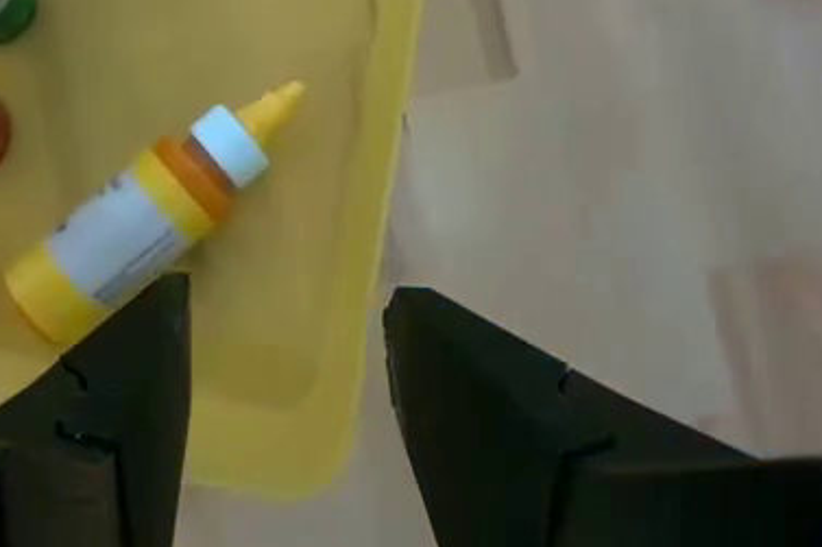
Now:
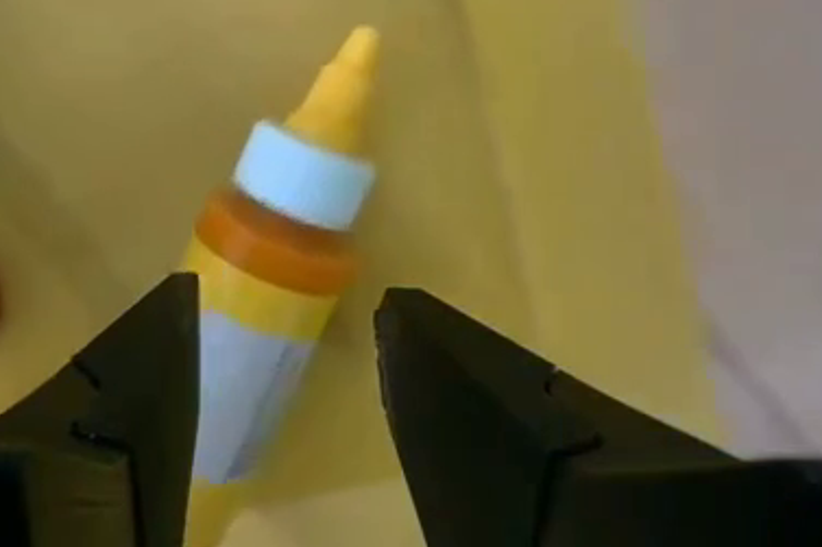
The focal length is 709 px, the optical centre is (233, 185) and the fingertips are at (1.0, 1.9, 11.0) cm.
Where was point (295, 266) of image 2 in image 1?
[207, 193]
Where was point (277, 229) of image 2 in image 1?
[207, 168]
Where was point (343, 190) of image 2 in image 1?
[250, 165]
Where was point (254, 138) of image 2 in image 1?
[212, 112]
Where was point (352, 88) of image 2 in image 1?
[276, 110]
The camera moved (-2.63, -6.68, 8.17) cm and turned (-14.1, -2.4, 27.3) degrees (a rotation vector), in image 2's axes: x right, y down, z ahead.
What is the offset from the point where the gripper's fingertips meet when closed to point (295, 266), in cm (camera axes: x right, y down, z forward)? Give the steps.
In image 1: (207, 193)
Lens distortion: small
Without the rotation = (207, 193) rotated by (14.1, 2.4, -27.3) degrees = (200, 27)
Shift in y = 27 − 266 = -239 px
Pixels from centre = 27 − 185 = -158 px
Depth = (focal length × move down − pixels from centre × move ahead) ÷ shift = (709 × (-6.68) − (-158) × 8.17) ÷ (-239) = (-4736.12 − (-1290.86)) ÷ (-239) = -3445.26 ÷ (-239) = 14.4 cm
Right of the camera = (x − centre x) × depth ÷ focal length = (295 − 233) × 14.4 ÷ 709 = 1.3 cm
Down from the camera = (y − centre y) × depth ÷ focal length = (266 − 185) × 14.4 ÷ 709 = 1.6 cm
Offset = (right, down, depth) − fingertips = (1.3, 1.6, 14.4) − (1.0, 1.9, 11.0) = (0.3, -0.3, 3.4) cm
Is that point where the fingertips would close? no
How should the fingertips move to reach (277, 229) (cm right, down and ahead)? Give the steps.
In image 1: (207, 168)
Lens distortion: small
Without the rotation = (207, 168) rotated by (14.1, 2.4, -27.3) degrees = (188, 3)
Shift in y = 3 − 229 = -226 px
Pixels from centre = 3 − 185 = -182 px
Depth = (focal length × move down − pixels from centre × move ahead) ÷ shift = (709 × (-6.68) − (-182) × 8.17) ÷ (-226) = (-4736.12 − (-1486.94)) ÷ (-226) = -3249.18 ÷ (-226) = 14.4 cm
Right of the camera = (x − centre x) × depth ÷ focal length = (277 − 233) × 14.4 ÷ 709 = 0.9 cm
Down from the camera = (y − centre y) × depth ÷ focal length = (229 − 185) × 14.4 ÷ 709 = 0.9 cm
Offset = (right, down, depth) − fingertips = (0.9, 0.9, 14.4) − (1.0, 1.9, 11.0) = (-0.1, -1.0, 3.4) cm
Is that point where the fingertips would close? no
